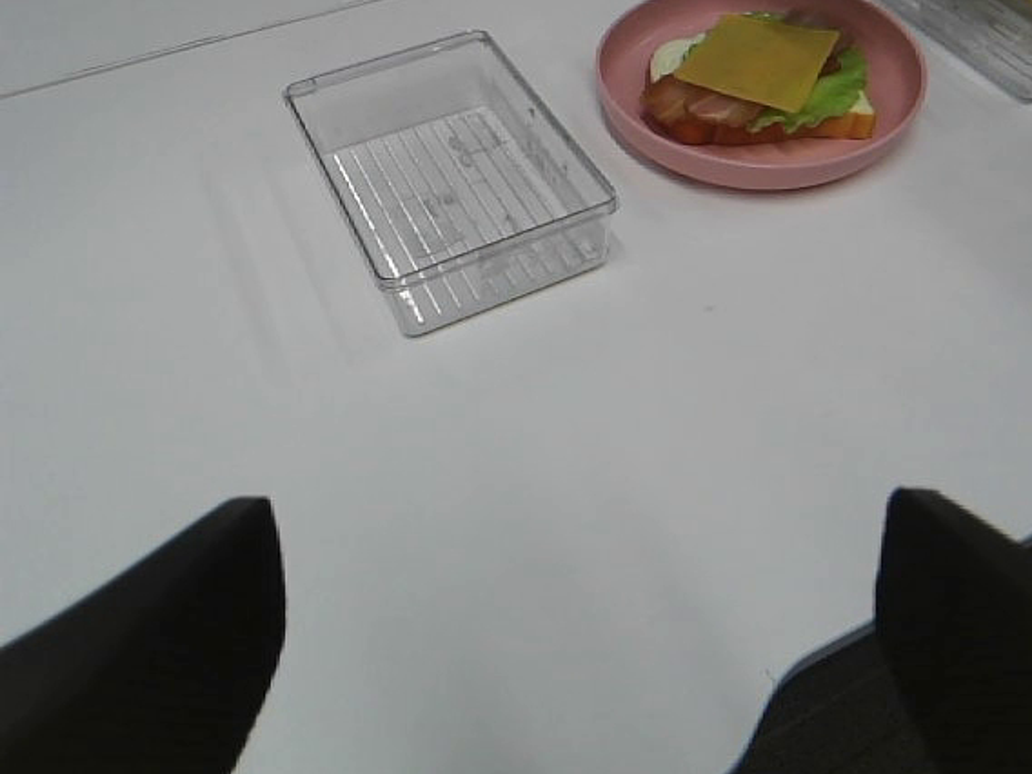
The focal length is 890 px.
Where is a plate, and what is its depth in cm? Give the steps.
Pixel: (789, 164)
Endpoints: (598, 83), (925, 83)
Apparent size = 925 - 598 = 327 px
True size ≈ 20.2 cm
Depth = focal length × true size / apparent size = 890 × 20.2 / 327 = 55.0 cm
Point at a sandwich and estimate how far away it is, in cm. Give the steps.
Pixel: (760, 79)
Endpoints: (648, 83), (868, 72)
Apparent size = √((868 - 648)² + (83 - 72)²) = 220 px
True size ≈ 13.6 cm
Depth = focal length × true size / apparent size = 890 × 13.6 / 220 = 55.0 cm
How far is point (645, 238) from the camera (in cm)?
51.5
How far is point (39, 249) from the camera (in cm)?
52.7
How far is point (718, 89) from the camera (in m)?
0.545
